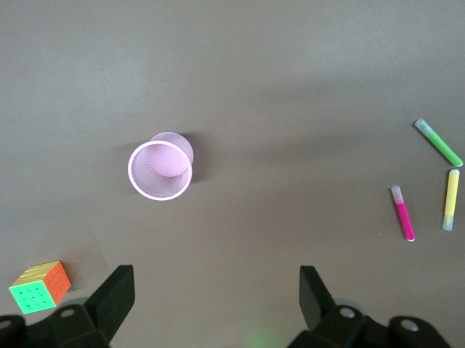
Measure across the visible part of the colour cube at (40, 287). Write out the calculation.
Physical size ≈ 8.7 cm
Endpoints: (31, 267), (50, 308)
Size in the image = √((50 − 31)² + (308 − 267)²) = 45 px
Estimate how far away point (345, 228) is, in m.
0.568
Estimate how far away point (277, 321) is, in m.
0.630
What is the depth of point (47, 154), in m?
0.476
